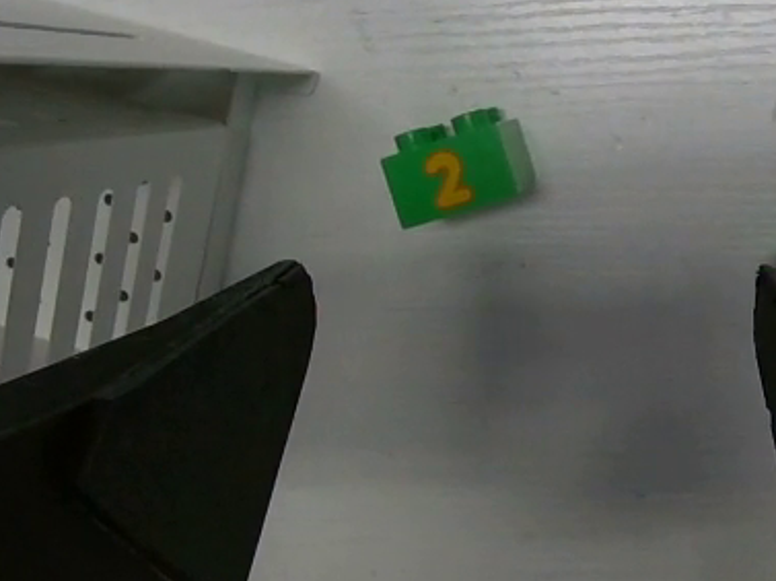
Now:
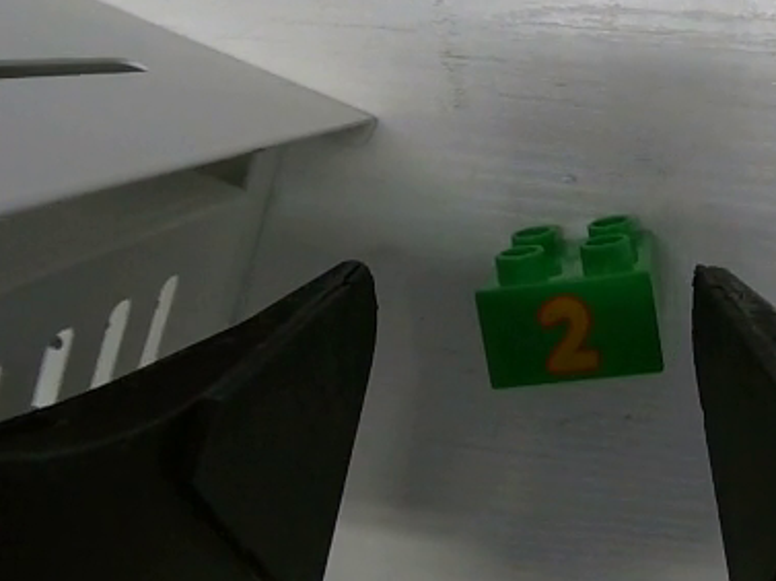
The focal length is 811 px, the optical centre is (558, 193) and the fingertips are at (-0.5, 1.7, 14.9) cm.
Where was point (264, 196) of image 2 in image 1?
[244, 135]
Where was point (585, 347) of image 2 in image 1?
[461, 186]
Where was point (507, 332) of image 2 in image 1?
[405, 184]
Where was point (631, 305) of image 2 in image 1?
[489, 150]
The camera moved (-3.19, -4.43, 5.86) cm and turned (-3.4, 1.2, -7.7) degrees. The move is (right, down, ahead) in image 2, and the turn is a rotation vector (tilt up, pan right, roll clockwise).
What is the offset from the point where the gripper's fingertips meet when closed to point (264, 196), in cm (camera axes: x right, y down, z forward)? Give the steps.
Same point in image 1: (244, 135)
Lens distortion: small
With the camera's turn undone = (244, 135) rotated by (3.4, -1.2, 7.7) degrees = (236, 42)
Parallax in y = 42 - 196 = -154 px
Pixels from centre = 42 - 193 = -151 px
Depth = (focal length * move down - pixels from centre * move ahead) / parallax = (811 * (-4.43) - (-151) * 5.86) / (-154) = (-3592.73 - (-884.86)) / (-154) = -2707.87 / (-154) = 17.6 cm
Right of the camera = (x - centre x) * depth / focal length = (264 - 558) * 17.6 / 811 = -6.4 cm
Down from the camera = (y - centre y) * depth / focal length = (196 - 193) * 17.6 / 811 = 0.1 cm
Offset = (right, down, depth) - fingertips = (-6.4, 0.1, 17.6) - (-0.5, 1.7, 14.9) = (-5.9, -1.6, 2.7) cm
Between the fingers? no
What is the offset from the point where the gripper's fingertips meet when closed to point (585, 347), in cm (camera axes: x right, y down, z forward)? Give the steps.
Same point in image 1: (461, 186)
Lens distortion: small
With the camera's turn undone = (461, 186) rotated by (3.4, -1.2, 7.7) degrees = (449, 124)
Parallax in y = 124 - 347 = -223 px
Pixels from centre = 124 - 193 = -69 px
Depth = (focal length * move down - pixels from centre * move ahead) / parallax = (811 * (-4.43) - (-69) * 5.86) / (-223) = (-3592.73 - (-404.34)) / (-223) = -3188.39 / (-223) = 14.3 cm
Right of the camera = (x - centre x) * depth / focal length = (585 - 558) * 14.3 / 811 = 0.5 cm
Down from the camera = (y - centre y) * depth / focal length = (347 - 193) * 14.3 / 811 = 2.7 cm
Offset = (right, down, depth) - fingertips = (0.5, 2.7, 14.3) - (-0.5, 1.7, 14.9) = (1.0, 1.0, -0.6) cm
Between the fingers? yes
